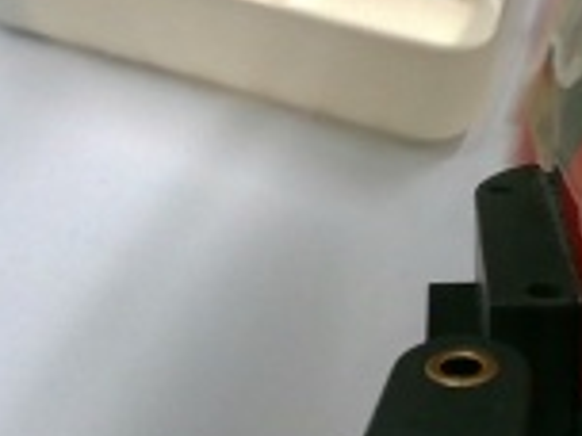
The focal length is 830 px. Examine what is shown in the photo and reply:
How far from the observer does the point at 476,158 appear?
33.7cm

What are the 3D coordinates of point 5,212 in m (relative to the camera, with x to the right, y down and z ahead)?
(-0.092, -0.001, 0.308)

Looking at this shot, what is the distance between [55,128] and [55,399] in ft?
0.412

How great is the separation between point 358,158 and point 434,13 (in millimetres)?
121

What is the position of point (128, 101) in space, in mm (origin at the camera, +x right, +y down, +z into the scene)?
(-61, -45, 355)

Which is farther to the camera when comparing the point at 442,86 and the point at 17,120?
the point at 17,120

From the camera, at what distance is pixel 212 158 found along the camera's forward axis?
0.331m

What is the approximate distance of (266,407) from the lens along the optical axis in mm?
249

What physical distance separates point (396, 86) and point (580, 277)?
242 mm

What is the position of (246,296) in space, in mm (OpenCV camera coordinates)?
(-13, 26, 280)

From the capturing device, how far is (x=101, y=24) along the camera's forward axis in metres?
0.355

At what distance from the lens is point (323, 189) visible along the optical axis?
320 millimetres

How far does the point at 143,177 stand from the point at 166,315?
67 mm

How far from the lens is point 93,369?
25.9 centimetres

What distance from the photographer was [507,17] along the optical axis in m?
0.324

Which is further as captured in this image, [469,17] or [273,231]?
[469,17]

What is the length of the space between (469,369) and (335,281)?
0.684 feet

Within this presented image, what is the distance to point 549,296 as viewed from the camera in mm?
84

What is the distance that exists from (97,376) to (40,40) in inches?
7.07

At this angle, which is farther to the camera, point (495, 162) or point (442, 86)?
point (495, 162)

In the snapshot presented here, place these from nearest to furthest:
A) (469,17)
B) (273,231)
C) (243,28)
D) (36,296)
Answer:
1. (36,296)
2. (273,231)
3. (243,28)
4. (469,17)

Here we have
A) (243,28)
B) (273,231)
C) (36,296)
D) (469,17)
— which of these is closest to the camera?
(36,296)

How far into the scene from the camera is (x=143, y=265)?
289mm
